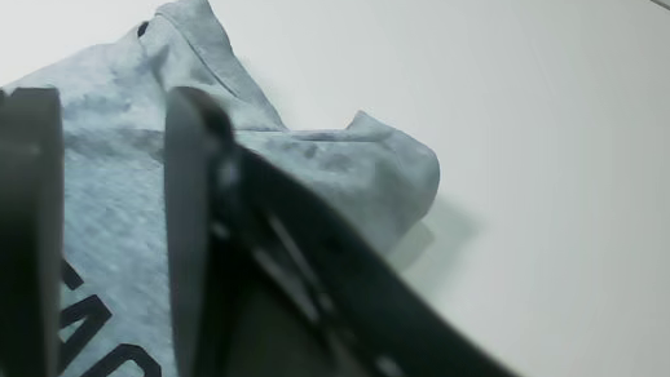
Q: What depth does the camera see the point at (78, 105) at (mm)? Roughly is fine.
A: The point at (78, 105) sits about 258 mm away.
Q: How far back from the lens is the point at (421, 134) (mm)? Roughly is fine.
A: Around 379 mm.
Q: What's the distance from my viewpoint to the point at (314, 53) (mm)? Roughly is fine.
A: I'd estimate 399 mm.
